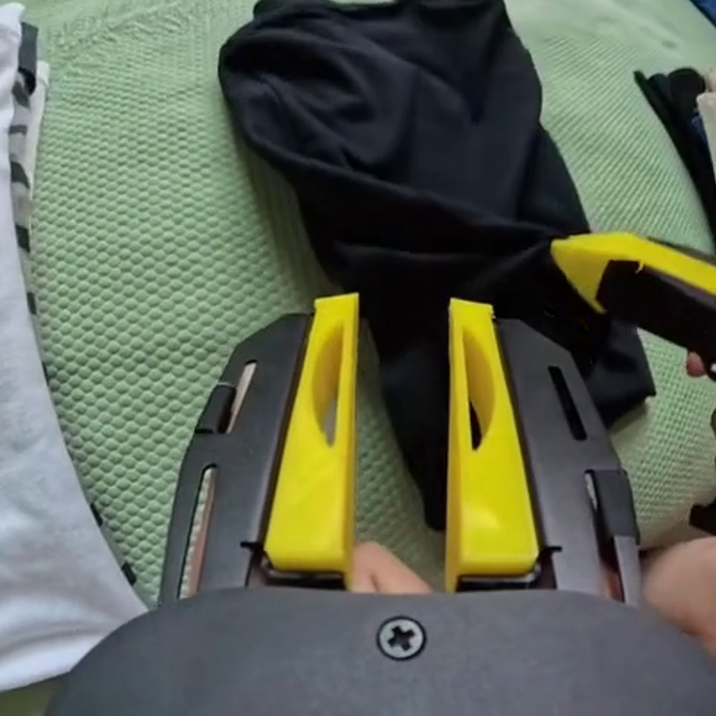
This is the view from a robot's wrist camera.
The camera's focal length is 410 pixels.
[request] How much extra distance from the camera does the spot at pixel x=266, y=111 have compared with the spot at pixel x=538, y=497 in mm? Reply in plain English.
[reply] Around 158 millimetres deeper.
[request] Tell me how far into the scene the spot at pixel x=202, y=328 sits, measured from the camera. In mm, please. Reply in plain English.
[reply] Maybe 223 millimetres.
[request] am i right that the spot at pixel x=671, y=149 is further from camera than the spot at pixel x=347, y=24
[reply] yes
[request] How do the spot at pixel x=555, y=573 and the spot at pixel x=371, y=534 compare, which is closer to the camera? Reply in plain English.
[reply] I'd say the spot at pixel x=555, y=573.
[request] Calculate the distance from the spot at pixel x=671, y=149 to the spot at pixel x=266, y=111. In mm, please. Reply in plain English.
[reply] Best guess: 457 millimetres.
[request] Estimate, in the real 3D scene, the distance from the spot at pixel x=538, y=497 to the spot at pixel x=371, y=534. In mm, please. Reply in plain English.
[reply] About 171 millimetres, straight-line.
